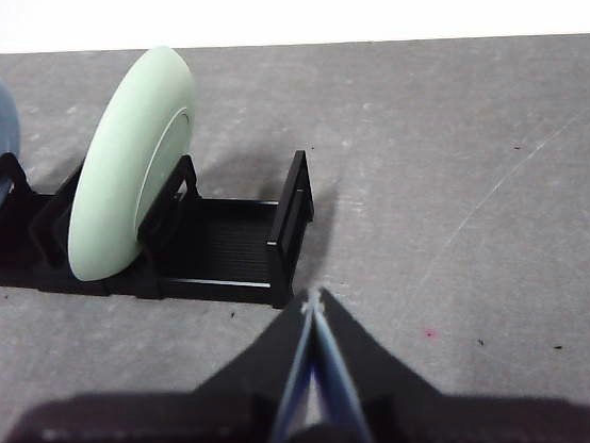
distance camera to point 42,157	621mm
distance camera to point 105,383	375mm
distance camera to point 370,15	728mm
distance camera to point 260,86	685mm
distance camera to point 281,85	677mm
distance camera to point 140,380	372mm
